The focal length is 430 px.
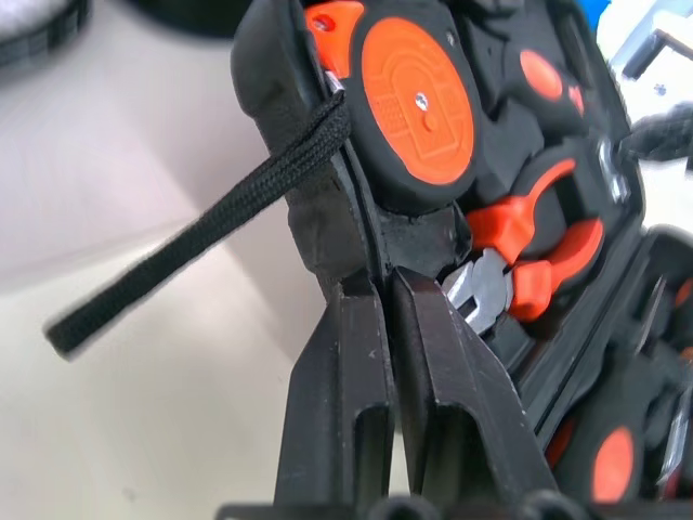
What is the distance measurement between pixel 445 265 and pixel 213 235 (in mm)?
74

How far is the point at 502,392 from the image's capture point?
0.208 ft

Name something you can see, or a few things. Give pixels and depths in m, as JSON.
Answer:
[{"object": "black strap", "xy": [199, 236], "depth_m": 0.078}]

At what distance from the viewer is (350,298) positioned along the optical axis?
0.079 metres

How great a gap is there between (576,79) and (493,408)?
8.04 inches

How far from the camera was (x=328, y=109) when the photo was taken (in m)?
0.088

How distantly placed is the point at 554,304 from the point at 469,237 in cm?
5.9

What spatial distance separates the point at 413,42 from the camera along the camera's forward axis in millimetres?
120

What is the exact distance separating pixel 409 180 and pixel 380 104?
0.020 metres

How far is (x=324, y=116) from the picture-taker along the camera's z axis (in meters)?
0.088

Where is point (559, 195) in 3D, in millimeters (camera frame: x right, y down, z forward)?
(91, -28, 183)

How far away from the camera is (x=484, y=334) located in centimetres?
13.8

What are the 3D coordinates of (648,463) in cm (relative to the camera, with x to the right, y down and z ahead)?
(11.2, 7.5, 15.9)

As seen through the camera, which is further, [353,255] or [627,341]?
[627,341]

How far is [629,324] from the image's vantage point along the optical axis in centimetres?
18.1

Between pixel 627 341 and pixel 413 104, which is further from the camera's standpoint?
pixel 627 341

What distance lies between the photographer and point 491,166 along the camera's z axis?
14.7 centimetres

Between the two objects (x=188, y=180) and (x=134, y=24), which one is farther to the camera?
(x=134, y=24)
